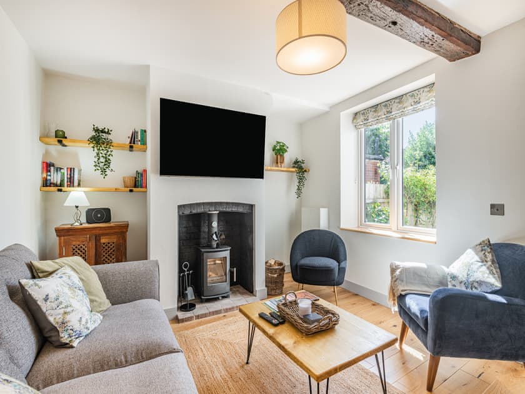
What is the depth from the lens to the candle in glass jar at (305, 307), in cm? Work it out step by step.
Edge pixels: (302, 298), (302, 316)
True span across the view ~ 12.1 cm
Apparent span = 316 - 298 = 18 px
Focal length ~ 260 px
Depth = focal length * true span / apparent span = 260 * 12.1 / 18 = 174.8 cm
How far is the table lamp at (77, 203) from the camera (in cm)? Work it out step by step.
Edge pixels: (76, 190), (76, 225)
True span across the view ~ 35.7 cm
Apparent span = 225 - 190 = 35 px
Depth = focal length * true span / apparent span = 260 * 35.7 / 35 = 265.2 cm
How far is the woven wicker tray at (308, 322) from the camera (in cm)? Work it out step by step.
Edge pixels: (284, 295), (335, 326)
True span across the view ~ 37.9 cm
Apparent span = sqrt((335 - 284)**2 + (326 - 295)**2) = 60 px
Depth = focal length * true span / apparent span = 260 * 37.9 / 60 = 164.2 cm
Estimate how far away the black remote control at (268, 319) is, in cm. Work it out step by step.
Edge pixels: (259, 312), (278, 325)
True span across the view ~ 15.0 cm
Apparent span = sqrt((278 - 259)**2 + (325 - 312)**2) = 23 px
Depth = focal length * true span / apparent span = 260 * 15.0 / 23 = 169.6 cm
